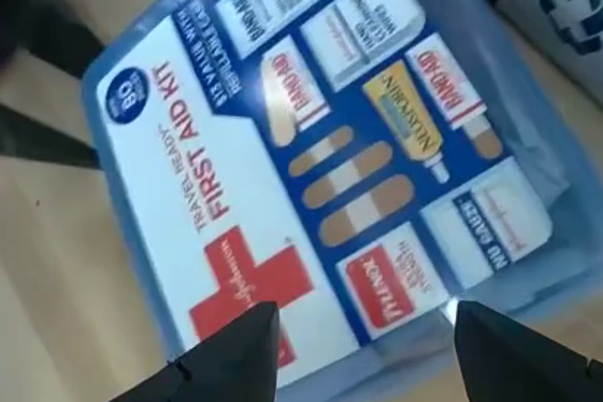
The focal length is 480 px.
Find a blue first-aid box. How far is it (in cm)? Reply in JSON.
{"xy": [327, 190], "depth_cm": 13.3}
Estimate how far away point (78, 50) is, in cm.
20.7
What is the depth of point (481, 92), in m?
0.120
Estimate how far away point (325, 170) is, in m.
0.133
